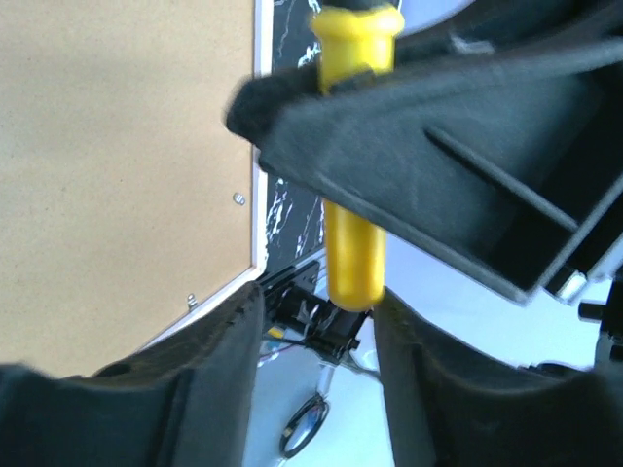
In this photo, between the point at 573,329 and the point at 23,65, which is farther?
the point at 573,329

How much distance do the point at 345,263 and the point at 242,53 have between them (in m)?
0.308

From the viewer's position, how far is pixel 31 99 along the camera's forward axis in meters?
0.235

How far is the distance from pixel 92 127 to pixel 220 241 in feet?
0.599

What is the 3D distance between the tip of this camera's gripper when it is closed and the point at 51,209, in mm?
204

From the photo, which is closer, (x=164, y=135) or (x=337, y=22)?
(x=337, y=22)

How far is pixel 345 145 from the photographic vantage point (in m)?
0.083

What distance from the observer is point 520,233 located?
0.111 metres

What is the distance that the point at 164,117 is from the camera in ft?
1.038

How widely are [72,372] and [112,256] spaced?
0.096m

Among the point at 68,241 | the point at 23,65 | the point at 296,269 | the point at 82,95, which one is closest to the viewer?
the point at 23,65

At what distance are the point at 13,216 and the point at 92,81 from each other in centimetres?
9.3

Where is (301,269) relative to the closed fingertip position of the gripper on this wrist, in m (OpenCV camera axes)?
(-0.017, 0.037, 0.499)

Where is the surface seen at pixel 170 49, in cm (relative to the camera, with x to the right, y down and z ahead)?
(-9.9, -13.1, 30.0)

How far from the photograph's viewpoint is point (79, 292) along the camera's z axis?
0.305 metres

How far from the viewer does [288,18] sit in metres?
0.415

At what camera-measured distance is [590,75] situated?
0.320 ft

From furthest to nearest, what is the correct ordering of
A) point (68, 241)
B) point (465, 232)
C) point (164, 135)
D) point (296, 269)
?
point (296, 269)
point (164, 135)
point (68, 241)
point (465, 232)

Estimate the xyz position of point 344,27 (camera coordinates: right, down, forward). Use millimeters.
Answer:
(7, -41, 83)

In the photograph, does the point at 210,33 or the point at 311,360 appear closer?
the point at 210,33

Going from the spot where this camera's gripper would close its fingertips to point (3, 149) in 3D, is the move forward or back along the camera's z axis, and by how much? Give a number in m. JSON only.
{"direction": "forward", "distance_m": 0.082}

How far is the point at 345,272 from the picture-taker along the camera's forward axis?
114 mm

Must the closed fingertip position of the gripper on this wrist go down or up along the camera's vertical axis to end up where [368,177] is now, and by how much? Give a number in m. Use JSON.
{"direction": "up", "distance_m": 0.031}

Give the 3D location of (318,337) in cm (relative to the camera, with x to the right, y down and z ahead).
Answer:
(1.0, 13.7, 55.6)

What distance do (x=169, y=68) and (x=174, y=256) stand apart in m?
0.159

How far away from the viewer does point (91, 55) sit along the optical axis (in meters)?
0.254

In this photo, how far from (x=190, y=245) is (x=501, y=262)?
0.326 m
